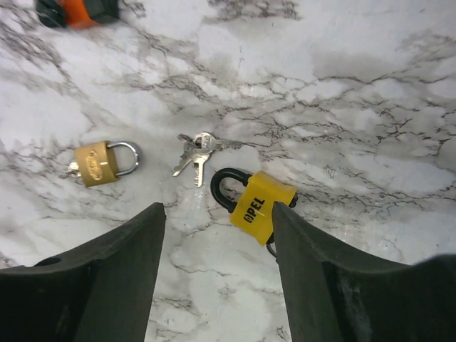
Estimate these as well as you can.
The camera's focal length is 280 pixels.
Find the left/right offset of the yellow padlock at (x=263, y=205) relative to the tips of the gripper. Measure in inches. Count right as positive.
1.2

Q: lateral offset of the brass padlock at (x=100, y=162) from the end effector's fingertips. Measure in inches. Count right as positive.
-4.1

Need depth of the brass padlock at (x=100, y=162) from the camera. Measure in inches.
9.5

Forward distance along the approach axis, fingertips to the yellow padlock at (x=263, y=205)? Measure in inches.
1.2

